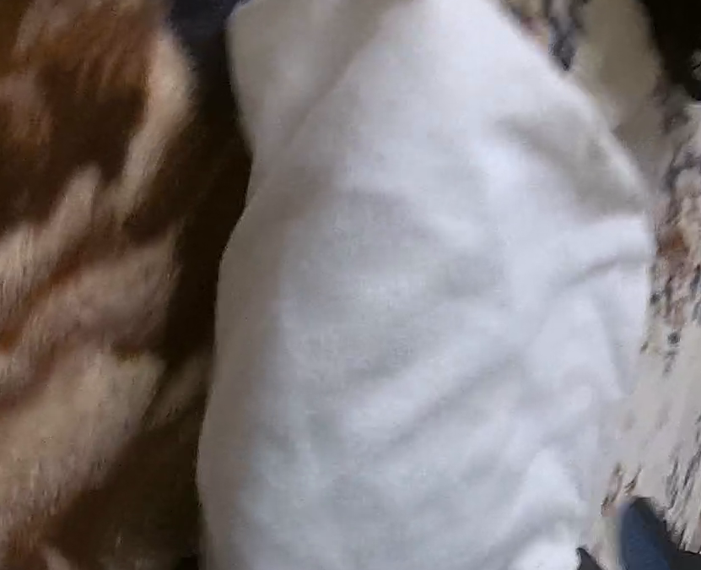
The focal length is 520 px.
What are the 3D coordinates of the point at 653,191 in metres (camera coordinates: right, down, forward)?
(0.188, -0.066, 0.284)

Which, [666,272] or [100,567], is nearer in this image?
[100,567]

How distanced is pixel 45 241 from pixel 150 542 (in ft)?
0.191

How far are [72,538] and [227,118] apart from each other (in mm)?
82

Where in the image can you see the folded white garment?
(407, 379)

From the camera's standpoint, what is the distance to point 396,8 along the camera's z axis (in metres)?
0.079

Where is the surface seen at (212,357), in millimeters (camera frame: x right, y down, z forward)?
(-27, 13, 96)

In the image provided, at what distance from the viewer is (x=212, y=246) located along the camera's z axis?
0.314ft

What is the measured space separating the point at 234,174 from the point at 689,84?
34.0 cm

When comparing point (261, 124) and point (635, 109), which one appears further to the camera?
point (635, 109)

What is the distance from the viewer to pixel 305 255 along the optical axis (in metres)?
0.075

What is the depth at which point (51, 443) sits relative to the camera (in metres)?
0.074

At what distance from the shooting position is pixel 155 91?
8.6cm

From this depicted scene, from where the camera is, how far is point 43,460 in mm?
72

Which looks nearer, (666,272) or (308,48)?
(308,48)

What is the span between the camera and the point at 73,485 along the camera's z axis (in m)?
0.076

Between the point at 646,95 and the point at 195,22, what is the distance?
0.284 m

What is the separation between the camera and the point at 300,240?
0.248 ft
